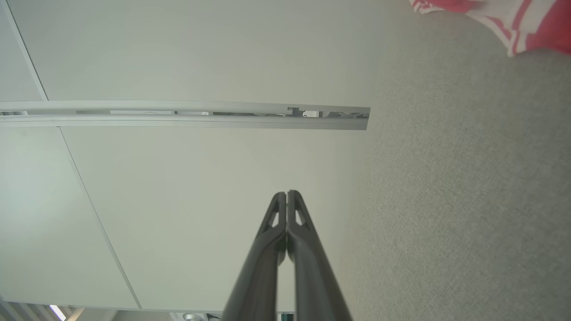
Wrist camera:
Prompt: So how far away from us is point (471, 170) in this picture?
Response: 6.0 in

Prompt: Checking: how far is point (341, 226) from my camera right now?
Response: 32.4 in

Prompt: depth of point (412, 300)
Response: 8.2 in

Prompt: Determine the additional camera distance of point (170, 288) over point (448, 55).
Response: 31.1 in

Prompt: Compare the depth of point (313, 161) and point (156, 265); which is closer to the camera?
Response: point (313, 161)

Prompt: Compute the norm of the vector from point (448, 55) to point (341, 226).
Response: 27.9 in

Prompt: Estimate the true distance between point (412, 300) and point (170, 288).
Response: 41.6 in

